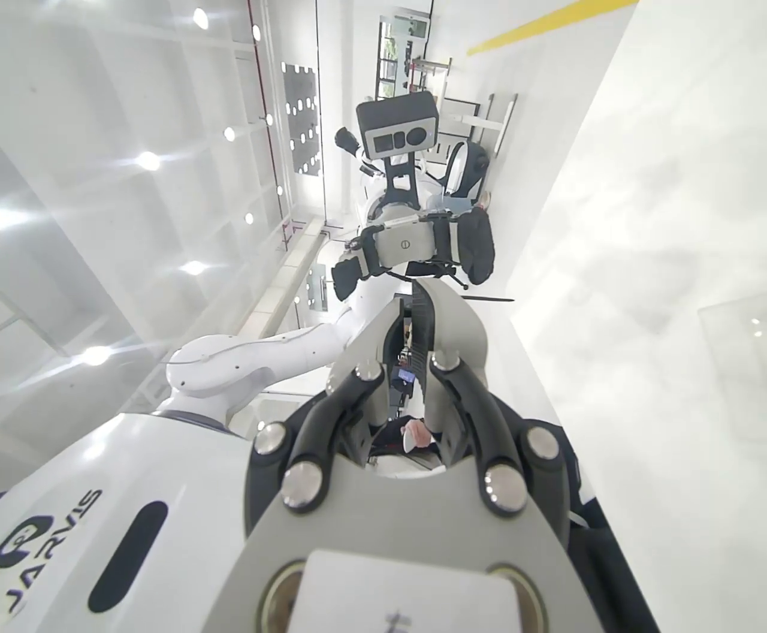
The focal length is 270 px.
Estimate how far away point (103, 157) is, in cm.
324.7
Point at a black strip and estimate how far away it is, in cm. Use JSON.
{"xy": [126, 561], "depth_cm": 23.2}
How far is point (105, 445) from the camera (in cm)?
29.7
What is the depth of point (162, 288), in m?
4.126
